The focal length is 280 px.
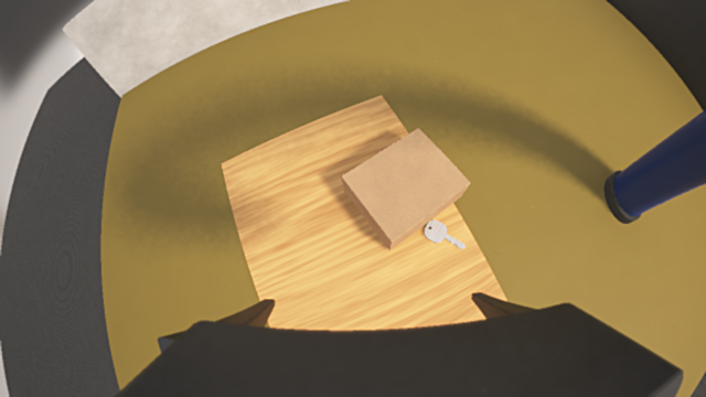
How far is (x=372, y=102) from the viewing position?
41.8 cm

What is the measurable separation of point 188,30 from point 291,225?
1.701 ft

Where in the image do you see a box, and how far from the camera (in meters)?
[404,186], 0.313 meters

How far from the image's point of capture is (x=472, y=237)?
326mm

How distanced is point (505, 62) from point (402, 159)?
1.131ft

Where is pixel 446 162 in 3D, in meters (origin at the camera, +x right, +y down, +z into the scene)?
(0.111, -0.043, 0.321)

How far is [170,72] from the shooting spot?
51.7 cm

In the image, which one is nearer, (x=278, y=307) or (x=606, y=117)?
(x=278, y=307)

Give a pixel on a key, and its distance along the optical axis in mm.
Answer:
[440, 234], 328 mm

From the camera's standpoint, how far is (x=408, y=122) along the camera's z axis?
1.312 ft

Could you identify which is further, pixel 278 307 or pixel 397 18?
pixel 397 18

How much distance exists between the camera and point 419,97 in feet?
1.372

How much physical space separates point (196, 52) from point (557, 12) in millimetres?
986

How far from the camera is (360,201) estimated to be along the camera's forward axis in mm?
311

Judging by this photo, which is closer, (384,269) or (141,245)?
(384,269)

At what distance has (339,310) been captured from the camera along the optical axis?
1.004 ft

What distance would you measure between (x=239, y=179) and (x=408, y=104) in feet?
0.910

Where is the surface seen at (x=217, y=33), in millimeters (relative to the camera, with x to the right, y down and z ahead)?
(-311, -379, 519)

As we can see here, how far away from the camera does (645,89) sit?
16.52 inches
